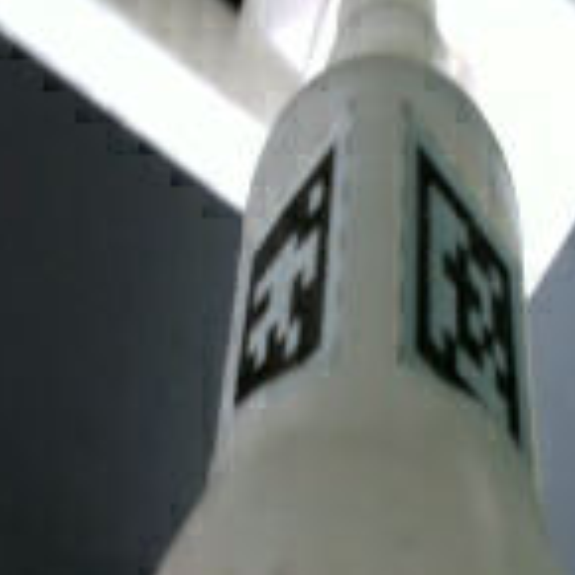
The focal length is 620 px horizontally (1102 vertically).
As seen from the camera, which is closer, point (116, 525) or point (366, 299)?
point (366, 299)

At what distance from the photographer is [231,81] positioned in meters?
0.199

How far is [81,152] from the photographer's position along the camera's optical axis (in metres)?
0.246

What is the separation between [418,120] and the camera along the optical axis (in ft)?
0.316

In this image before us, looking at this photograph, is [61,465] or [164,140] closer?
[164,140]

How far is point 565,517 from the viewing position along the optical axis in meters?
0.289

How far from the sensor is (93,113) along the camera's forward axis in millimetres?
239

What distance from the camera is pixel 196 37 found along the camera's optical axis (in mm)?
200

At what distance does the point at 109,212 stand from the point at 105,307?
0.102ft

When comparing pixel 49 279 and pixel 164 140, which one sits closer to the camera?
pixel 164 140

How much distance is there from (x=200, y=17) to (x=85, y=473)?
173mm

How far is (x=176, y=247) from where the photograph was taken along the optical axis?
258 mm

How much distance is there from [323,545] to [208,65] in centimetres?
14.7

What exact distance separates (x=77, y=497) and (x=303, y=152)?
267 mm

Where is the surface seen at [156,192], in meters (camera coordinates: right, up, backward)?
(-0.051, 0.021, -0.248)

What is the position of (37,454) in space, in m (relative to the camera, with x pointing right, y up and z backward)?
(-0.127, -0.048, -0.320)

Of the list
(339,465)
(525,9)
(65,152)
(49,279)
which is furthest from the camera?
(49,279)

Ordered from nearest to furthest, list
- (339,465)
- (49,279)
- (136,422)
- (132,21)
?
(339,465)
(132,21)
(49,279)
(136,422)

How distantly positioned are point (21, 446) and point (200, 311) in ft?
0.381

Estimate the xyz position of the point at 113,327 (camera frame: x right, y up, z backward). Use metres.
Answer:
(-0.077, -0.010, -0.280)

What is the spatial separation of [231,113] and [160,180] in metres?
0.059

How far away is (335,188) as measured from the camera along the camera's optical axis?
0.091 meters

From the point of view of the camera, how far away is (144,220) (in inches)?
10.02
